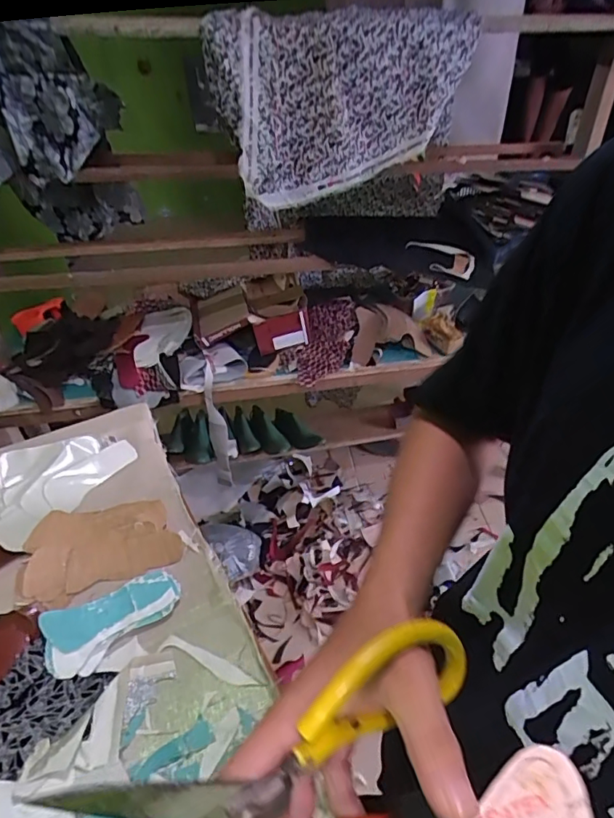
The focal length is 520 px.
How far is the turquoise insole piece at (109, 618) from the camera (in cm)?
71.2
